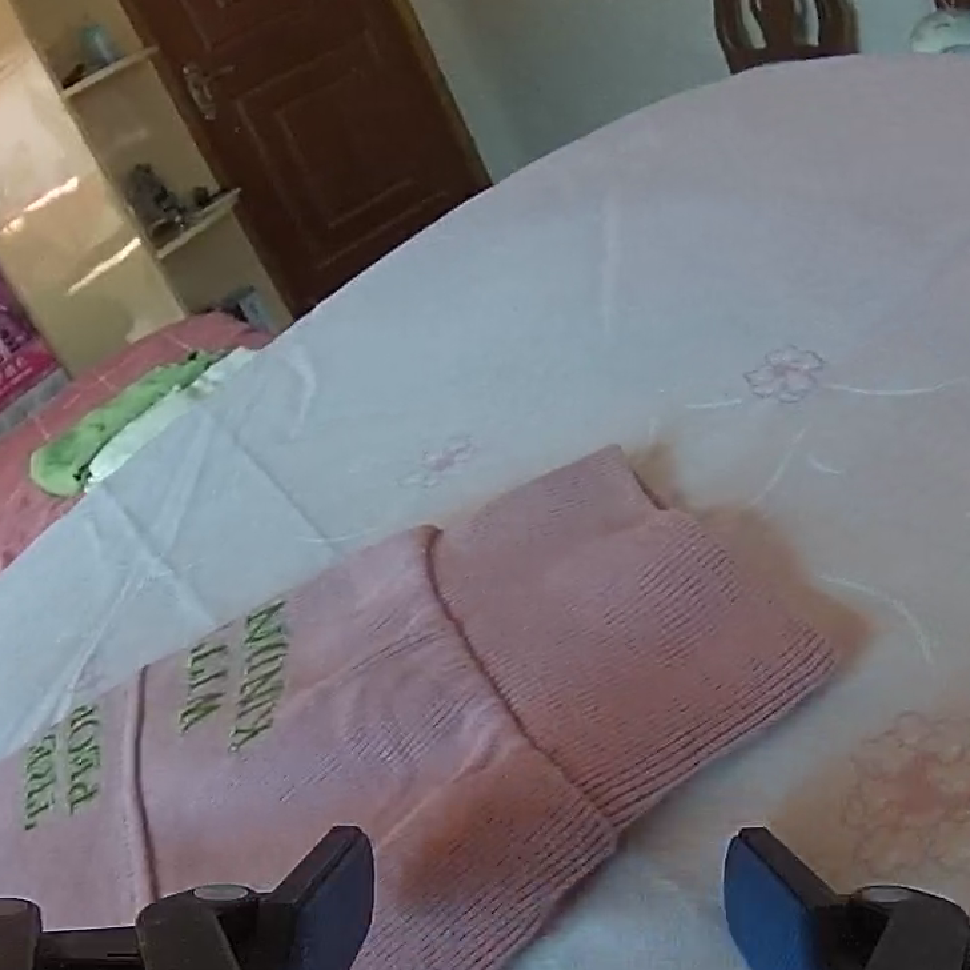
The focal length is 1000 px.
[request] If this photo were rotated a quarter turn anticlockwise, which part would the ribbed cuff end up in, bottom or top?
[1] bottom
[2] top
[reply] 2
[request] Would the ribbed cuff survive a crop that discards the right half of the image?
[1] yes
[2] no
[reply] 2
